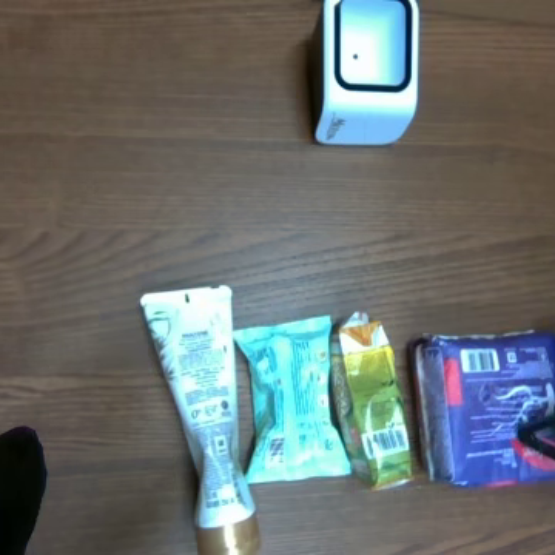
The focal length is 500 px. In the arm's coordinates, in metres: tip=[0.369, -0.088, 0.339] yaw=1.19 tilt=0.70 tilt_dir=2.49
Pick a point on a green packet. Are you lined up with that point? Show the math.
Green packet: at (363, 356)
Where the gripper would land, going straight down: (206, 403)
Gap right in the image ≈ 0.127 m
Gap up in the image ≈ 0.038 m
Image right, in the arm's axes = (cos(yaw), sin(yaw)) = (cos(1.19), sin(1.19)) = (0.372, 0.928)
Image up, in the arm's axes = (-sin(yaw), cos(yaw)) = (-0.928, 0.372)
Move = gap right × image right + gap up × image up = 0.127 × (0.372, 0.928) + 0.038 × (-0.928, 0.372) = (0.012, 0.132) m
Goal = tip + move = (0.369, -0.088) + (0.012, 0.132) = (0.381, 0.044) m
Length of the move = √(0.012² + 0.132²) = 0.133 m
Lined up (within 0.02 m)? 0.133 ≥ 0.02, so no
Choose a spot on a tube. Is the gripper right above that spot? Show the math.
Tube: at (188, 315)
Where the gripper would land, going straight down: (206, 403)
Gap right in the image ≈ -0.017 m
Gap up in the image ≈ 0.070 m
Image right, in the arm's axes = (cos(yaw), sin(yaw)) = (cos(1.19), sin(1.19)) = (0.372, 0.928)
Image up, in the arm's axes = (-sin(yaw), cos(yaw)) = (-0.928, 0.372)
Move = gap right × image right + gap up × image up = -0.017 × (0.372, 0.928) + 0.070 × (-0.928, 0.372) = (-0.071, 0.010) m
Goal = tip + move = (0.369, -0.088) + (-0.071, 0.010) = (0.298, -0.078) m
Length of the move = √((-0.071)² + 0.010²) = 0.072 m
Lined up (within 0.02 m)? 0.072 ≥ 0.02, so no
